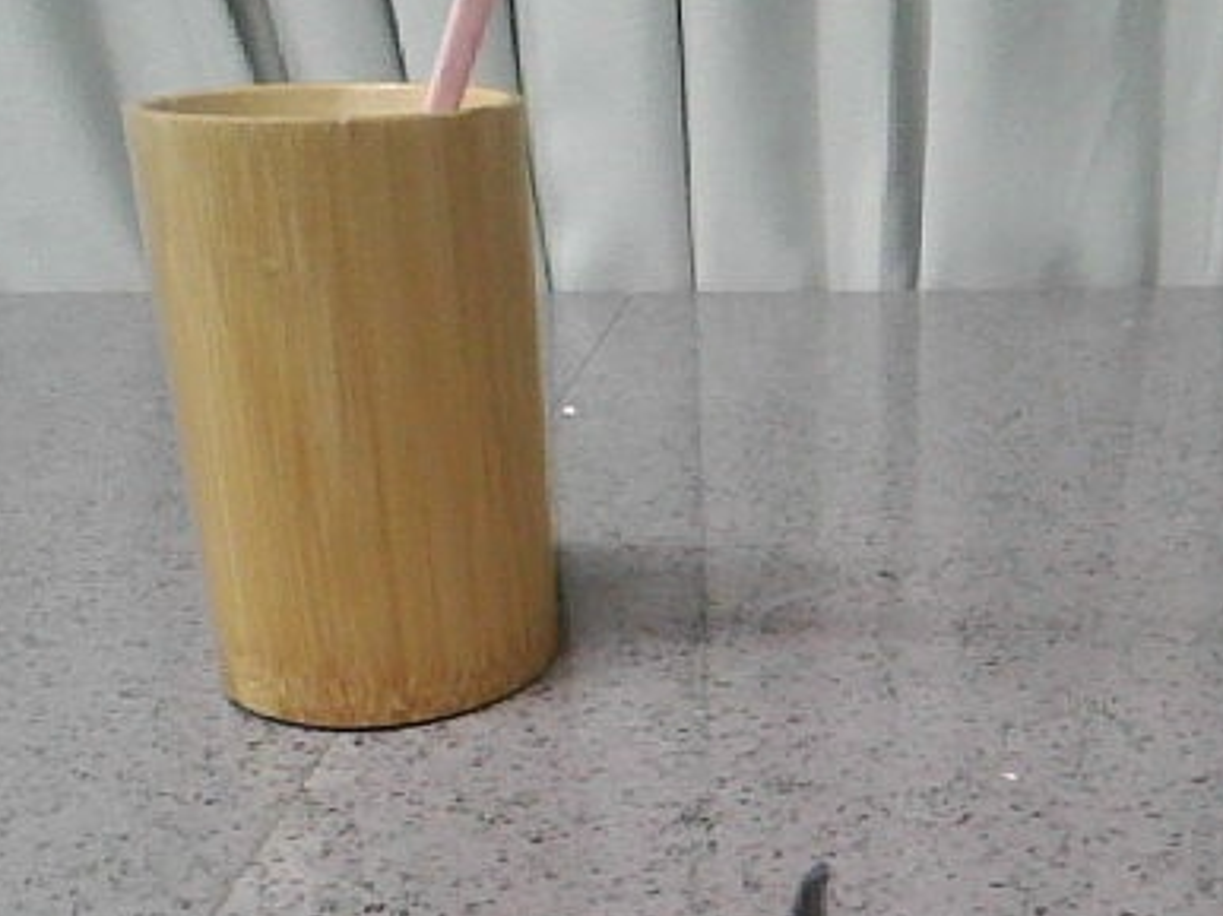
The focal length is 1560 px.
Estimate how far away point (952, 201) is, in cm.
73.9
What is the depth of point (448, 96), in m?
0.31
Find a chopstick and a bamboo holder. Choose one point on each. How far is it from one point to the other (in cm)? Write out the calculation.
Chopstick: pixel (470, 14), depth ~ 30.6 cm
Bamboo holder: pixel (365, 394), depth ~ 32.1 cm
Gap in the image plane ~ 7.6 cm
Depth gap = 32.1 - 30.6 = 1.5 cm
Distance = sqrt(gap in the image plane**2 + depth gap**2) = sqrt(7.6**2 + 1.5**2) = 7.7 cm
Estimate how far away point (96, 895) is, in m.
0.29
